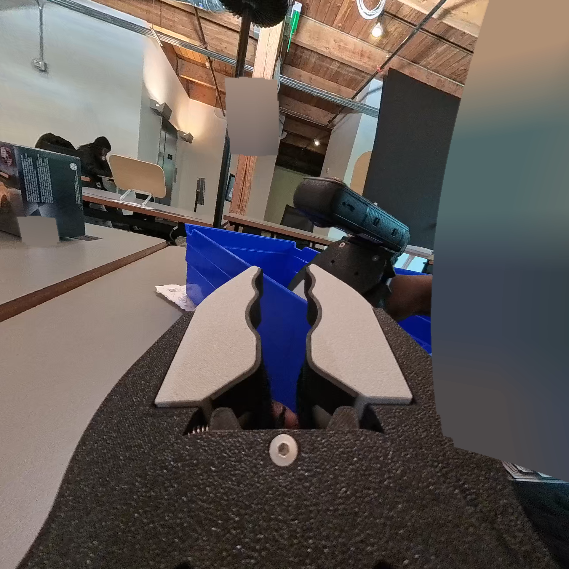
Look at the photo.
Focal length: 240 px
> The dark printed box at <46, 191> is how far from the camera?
39.6 centimetres
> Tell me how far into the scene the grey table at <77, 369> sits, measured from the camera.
19.0 centimetres
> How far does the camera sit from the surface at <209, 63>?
432.8 centimetres
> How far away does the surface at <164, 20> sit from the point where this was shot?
358.4 centimetres
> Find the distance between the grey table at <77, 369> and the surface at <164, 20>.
552.3 centimetres
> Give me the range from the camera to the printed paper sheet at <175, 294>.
36.1 centimetres
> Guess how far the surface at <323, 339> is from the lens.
8.1 centimetres
